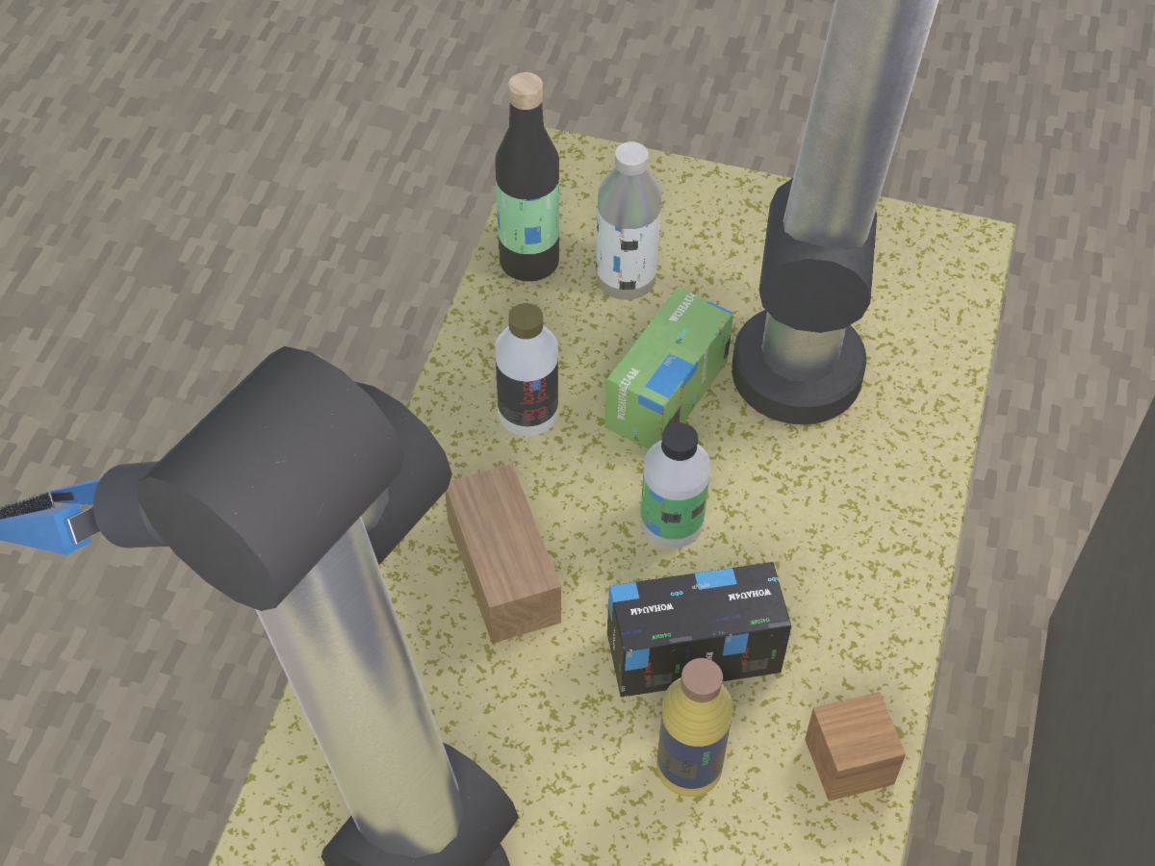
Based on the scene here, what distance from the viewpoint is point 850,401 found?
5.122 ft

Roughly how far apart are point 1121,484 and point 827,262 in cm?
73.1

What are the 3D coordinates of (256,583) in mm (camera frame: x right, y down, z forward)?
(-165, 77, 865)

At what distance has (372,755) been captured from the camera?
103.8 cm

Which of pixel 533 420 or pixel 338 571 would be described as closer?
pixel 338 571

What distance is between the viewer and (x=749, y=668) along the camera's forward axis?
1.391 metres

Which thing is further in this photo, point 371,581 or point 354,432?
point 371,581

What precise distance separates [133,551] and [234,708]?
0.292 meters

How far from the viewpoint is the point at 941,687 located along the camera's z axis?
7.268 feet

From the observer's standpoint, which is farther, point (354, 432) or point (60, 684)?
point (60, 684)

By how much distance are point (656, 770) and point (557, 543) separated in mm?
231

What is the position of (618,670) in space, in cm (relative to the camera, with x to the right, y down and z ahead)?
(3.4, 19.5, 138.1)

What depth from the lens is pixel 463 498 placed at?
1.437 metres

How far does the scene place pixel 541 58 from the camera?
9.610ft

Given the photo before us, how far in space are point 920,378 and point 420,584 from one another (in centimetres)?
51.5

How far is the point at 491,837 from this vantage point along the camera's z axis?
1.176 m

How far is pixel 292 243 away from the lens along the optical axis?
2668mm
